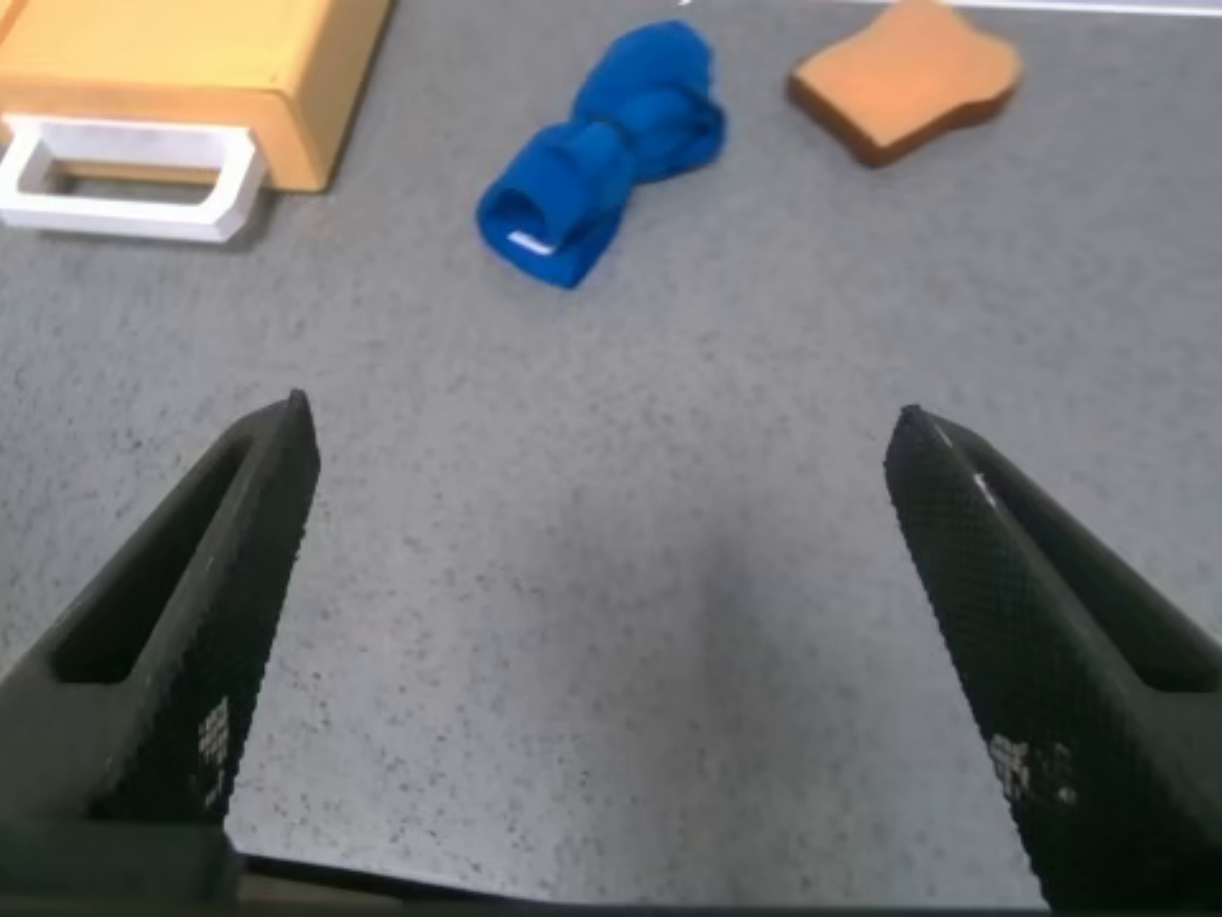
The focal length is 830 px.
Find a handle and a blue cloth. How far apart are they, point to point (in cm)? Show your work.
Handle: pixel (49, 138), depth ≈ 47.1 cm
Blue cloth: pixel (642, 131), depth ≈ 44.5 cm
Gap in the image plane ≈ 33.8 cm
Depth gap = 47.1 - 44.5 = 2.6 cm
Total distance = √(gap in the image plane² + depth gap²) = √(33.8² + 2.6²) = 33.9 cm
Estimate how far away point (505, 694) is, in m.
0.36
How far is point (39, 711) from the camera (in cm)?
7.3
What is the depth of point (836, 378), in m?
0.42
